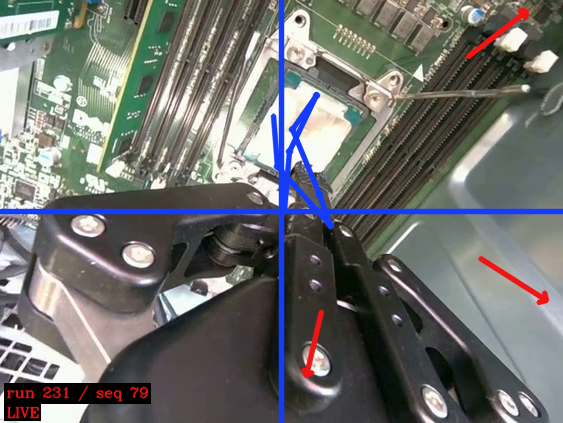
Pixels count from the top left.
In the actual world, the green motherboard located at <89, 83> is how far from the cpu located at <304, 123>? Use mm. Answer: 112 mm
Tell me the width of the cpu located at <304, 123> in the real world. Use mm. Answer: 43 mm
